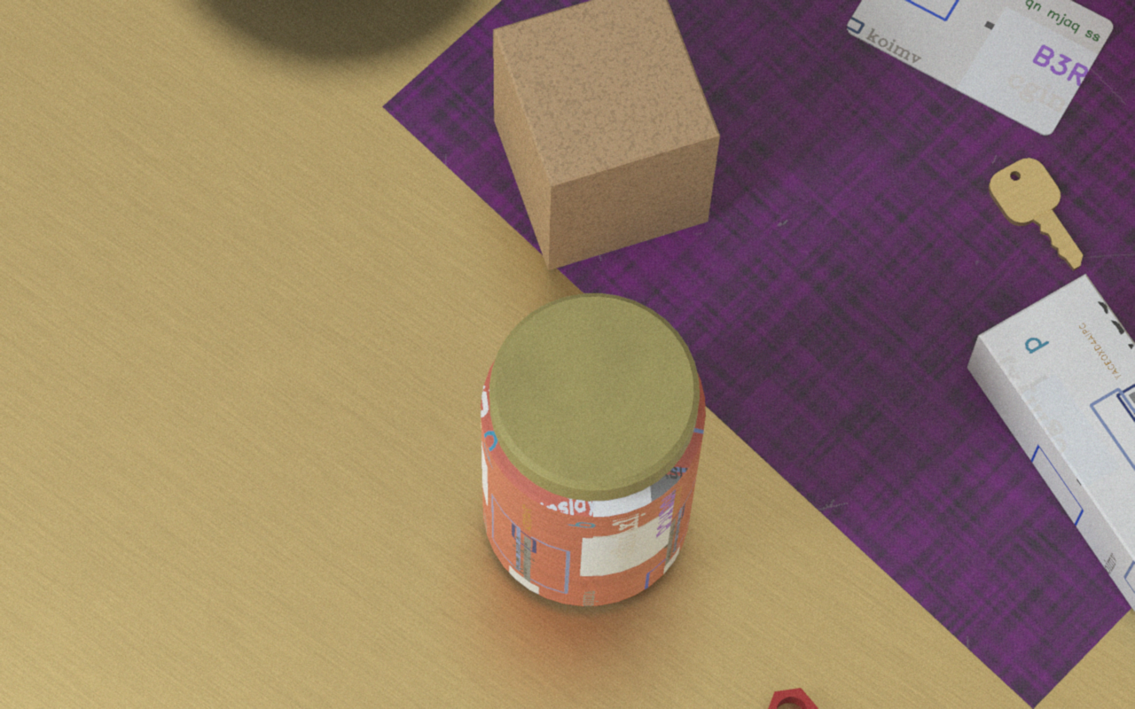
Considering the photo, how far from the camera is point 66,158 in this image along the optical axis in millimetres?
1243

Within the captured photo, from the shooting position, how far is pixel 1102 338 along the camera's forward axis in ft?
3.90

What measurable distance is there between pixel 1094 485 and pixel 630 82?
21.1 cm

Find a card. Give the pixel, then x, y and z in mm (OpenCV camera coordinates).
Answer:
(992, 49), at (158, -113, 1263)

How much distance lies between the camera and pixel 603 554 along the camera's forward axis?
3.688 feet

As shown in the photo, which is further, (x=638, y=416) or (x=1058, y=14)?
(x=1058, y=14)

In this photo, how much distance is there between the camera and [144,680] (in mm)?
1174

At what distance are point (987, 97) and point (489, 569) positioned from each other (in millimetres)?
258

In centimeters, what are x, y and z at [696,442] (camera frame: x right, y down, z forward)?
(4.1, 2.8, 109.4)

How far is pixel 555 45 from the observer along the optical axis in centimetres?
117.6

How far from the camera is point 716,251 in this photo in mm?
1233

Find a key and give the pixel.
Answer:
[1034, 205]

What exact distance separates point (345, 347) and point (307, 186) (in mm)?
65

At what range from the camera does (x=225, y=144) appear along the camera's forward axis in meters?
1.25

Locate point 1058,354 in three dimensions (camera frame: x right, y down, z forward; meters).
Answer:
(0.171, 0.000, 1.186)

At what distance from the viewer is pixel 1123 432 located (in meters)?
1.18

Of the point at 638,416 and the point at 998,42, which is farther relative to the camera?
the point at 998,42

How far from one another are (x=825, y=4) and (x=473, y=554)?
0.25 metres

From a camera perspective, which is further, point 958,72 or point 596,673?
point 958,72
